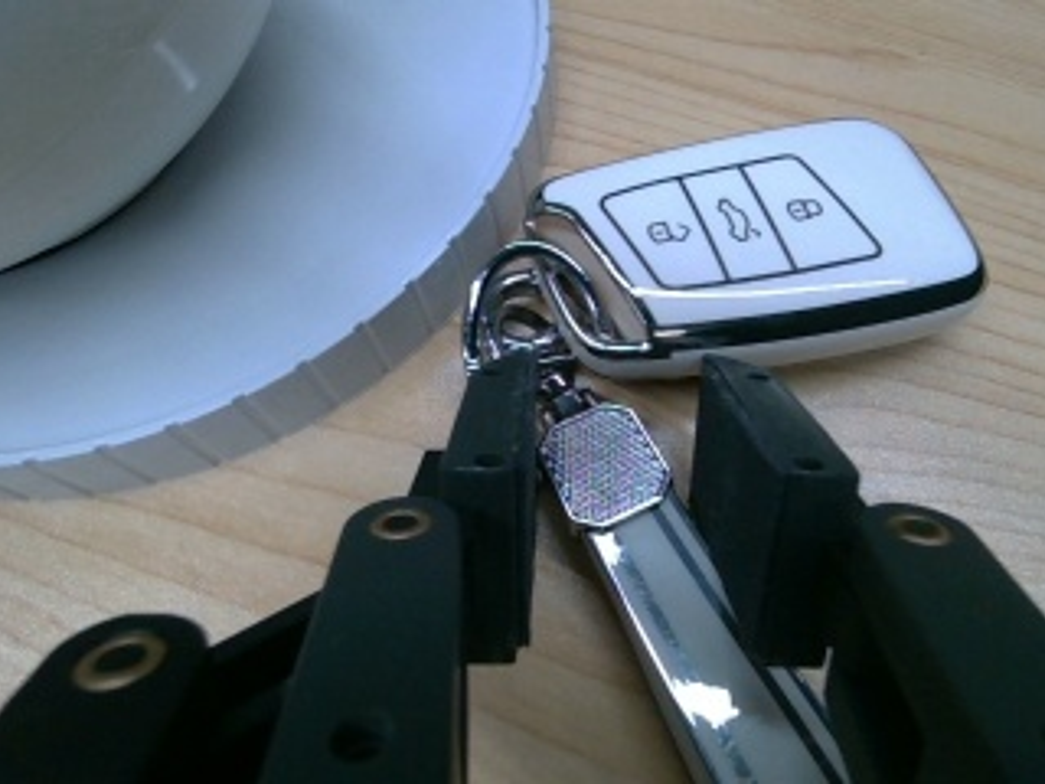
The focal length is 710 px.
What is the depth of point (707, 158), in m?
0.114
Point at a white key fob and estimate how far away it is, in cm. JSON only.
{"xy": [772, 246], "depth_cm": 10.6}
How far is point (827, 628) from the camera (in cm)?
7.4
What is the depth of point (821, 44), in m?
0.147
